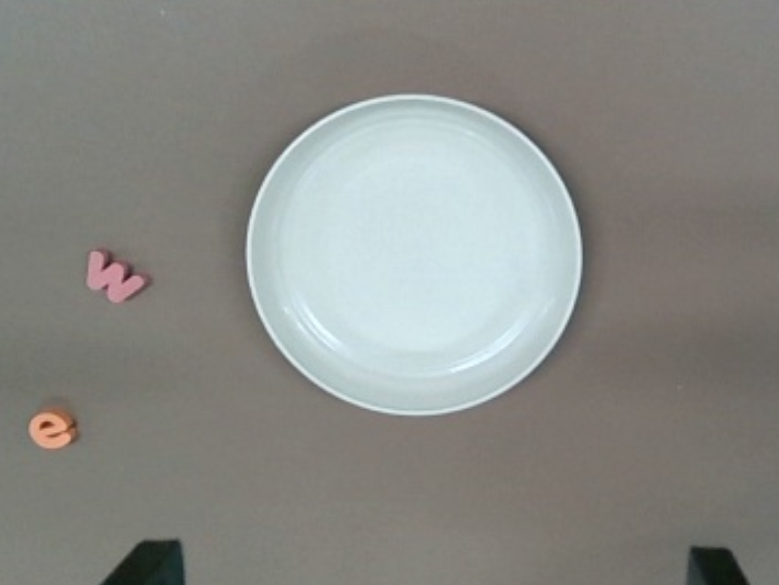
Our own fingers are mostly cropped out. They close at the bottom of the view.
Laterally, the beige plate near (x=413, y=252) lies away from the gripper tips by 1.5 in to the left.
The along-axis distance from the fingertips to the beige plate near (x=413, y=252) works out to 14.4 in.
